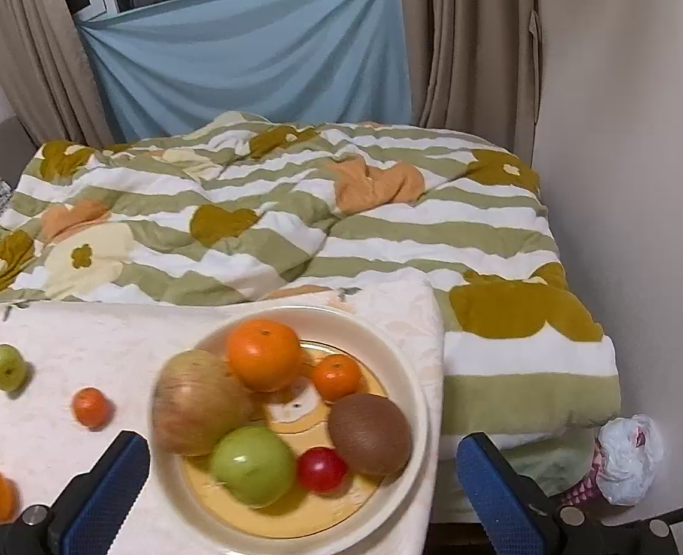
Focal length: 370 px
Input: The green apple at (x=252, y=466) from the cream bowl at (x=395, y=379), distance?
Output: 120 millimeters
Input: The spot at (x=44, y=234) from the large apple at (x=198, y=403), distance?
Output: 1019 millimeters
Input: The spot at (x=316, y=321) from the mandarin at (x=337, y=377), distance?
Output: 63 millimeters
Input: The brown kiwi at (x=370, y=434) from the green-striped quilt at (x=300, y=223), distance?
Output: 547 millimeters
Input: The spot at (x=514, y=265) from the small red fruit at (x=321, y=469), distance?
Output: 564 millimeters
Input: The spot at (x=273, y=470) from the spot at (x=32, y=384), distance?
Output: 320 millimeters
